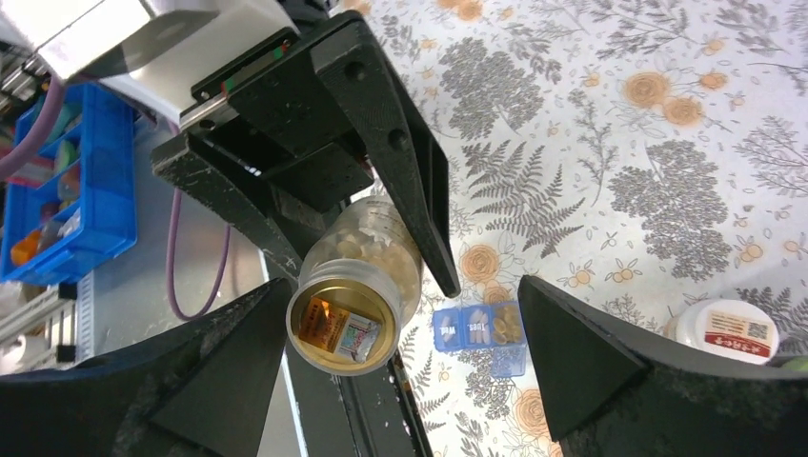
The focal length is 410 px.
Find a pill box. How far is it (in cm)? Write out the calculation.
Pixel: (447, 316)
Edges: (445, 309), (449, 350)
Apparent span = √((449 - 445)² + (350 - 309)²) = 41 px
True span ≈ 3.8 cm
Distance from the camera = focal length · true span / apparent span = 410 · 3.8 / 41 = 38.0 cm
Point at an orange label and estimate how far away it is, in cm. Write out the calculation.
Pixel: (733, 332)
Edges: (735, 349), (743, 317)
Apparent span = √((743 - 735)² + (349 - 317)²) = 33 px
True span ≈ 2.0 cm
Distance from the camera = focal length · true span / apparent span = 410 · 2.0 / 33 = 24.8 cm
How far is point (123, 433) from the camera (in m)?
0.06
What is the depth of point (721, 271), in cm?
33.9
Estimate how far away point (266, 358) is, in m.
0.12
